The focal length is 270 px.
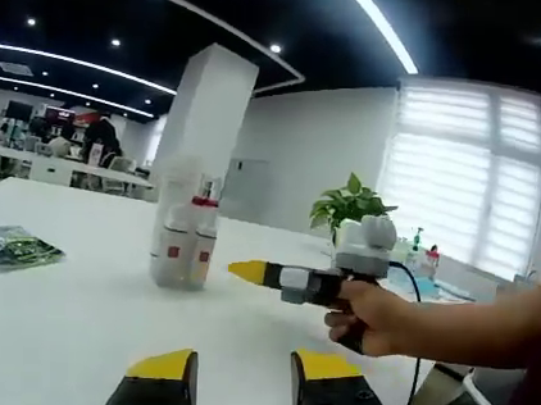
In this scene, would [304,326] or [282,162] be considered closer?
[304,326]

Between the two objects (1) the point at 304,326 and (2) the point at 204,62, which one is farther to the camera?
(2) the point at 204,62

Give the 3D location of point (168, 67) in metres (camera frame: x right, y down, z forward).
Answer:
(-1.509, -2.147, 3.636)

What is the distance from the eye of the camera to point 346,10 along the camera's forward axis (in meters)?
1.91

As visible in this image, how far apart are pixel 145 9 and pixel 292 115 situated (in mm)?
2285

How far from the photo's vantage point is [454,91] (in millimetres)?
2080

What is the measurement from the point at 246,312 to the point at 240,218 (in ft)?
10.59

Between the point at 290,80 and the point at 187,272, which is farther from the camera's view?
the point at 290,80

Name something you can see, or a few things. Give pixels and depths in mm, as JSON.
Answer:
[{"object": "packets", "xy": [13, 246], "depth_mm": 235}, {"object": "table", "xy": [49, 338], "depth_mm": 134}]

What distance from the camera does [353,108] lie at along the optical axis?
2.83m

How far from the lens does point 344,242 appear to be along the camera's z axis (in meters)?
0.30

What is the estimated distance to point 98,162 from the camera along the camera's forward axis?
260.3 centimetres

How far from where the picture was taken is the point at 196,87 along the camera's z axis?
2.68 meters

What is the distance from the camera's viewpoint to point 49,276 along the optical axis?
0.719ft

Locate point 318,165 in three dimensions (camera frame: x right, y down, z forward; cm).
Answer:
(53.5, -40.6, 296.6)

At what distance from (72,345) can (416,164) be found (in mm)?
2695

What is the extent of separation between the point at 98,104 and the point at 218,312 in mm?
6053

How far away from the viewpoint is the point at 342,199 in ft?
3.82
